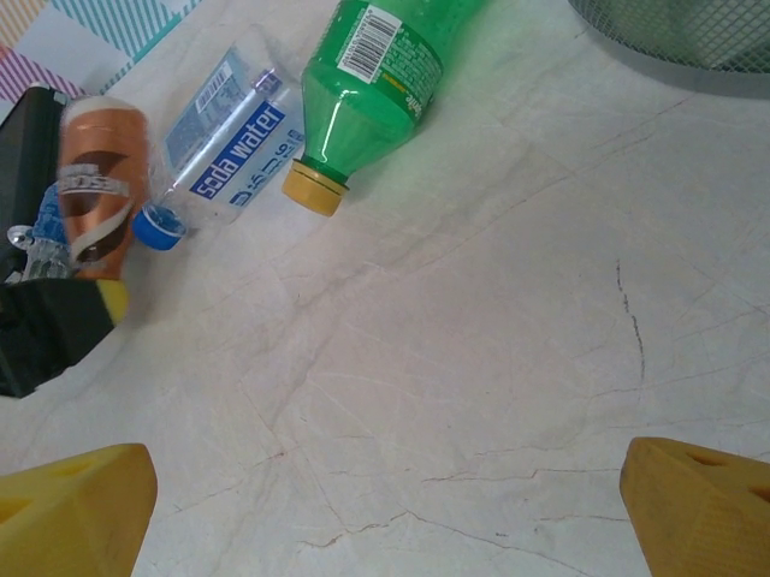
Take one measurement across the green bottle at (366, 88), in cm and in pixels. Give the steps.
Actual size ≈ 5.8 cm
Opposite edges: (312, 59), (420, 117)
Size in pixels = √((420 - 312)² + (117 - 59)²) = 123 px
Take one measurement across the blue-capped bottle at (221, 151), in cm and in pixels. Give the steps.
Actual size ≈ 6.5 cm
Opposite edges: (178, 118), (265, 184)
Size in pixels = √((265 - 178)² + (184 - 118)²) = 109 px
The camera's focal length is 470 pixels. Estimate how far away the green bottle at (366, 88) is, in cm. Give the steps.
Distance = focal length · actual size / size in pixels = 470 · 5.8 / 123 = 22.2 cm
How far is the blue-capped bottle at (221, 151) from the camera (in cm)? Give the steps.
Distance = focal length · actual size / size in pixels = 470 · 6.5 / 109 = 28.0 cm
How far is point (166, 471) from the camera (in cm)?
31.2
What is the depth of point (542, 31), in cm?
22.4
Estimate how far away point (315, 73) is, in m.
0.221
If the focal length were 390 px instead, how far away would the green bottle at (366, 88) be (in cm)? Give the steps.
Distance = focal length · actual size / size in pixels = 390 · 5.8 / 123 = 18.4 cm
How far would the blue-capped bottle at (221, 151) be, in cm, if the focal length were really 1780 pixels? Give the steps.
Distance = focal length · actual size / size in pixels = 1780 · 6.5 / 109 = 106.1 cm
